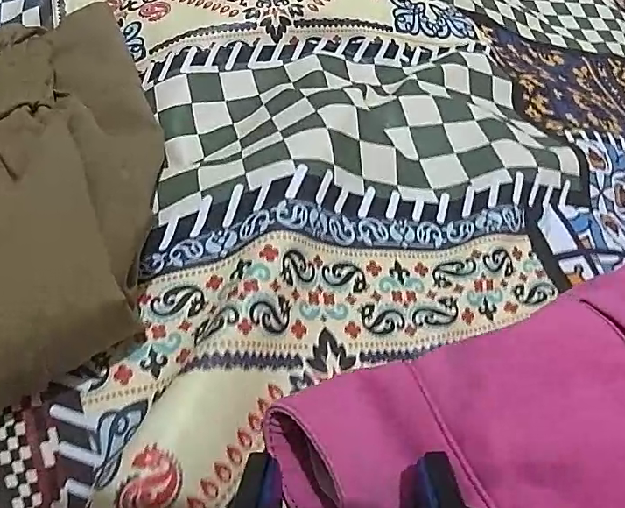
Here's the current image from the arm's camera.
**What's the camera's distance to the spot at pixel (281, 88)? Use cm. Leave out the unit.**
21.7

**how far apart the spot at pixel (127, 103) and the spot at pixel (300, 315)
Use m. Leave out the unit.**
0.123

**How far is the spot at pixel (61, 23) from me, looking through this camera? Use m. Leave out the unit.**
0.225

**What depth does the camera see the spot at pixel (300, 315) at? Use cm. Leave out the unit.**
14.3

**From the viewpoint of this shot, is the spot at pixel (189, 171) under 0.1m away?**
no

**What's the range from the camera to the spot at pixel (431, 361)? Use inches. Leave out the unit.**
5.2

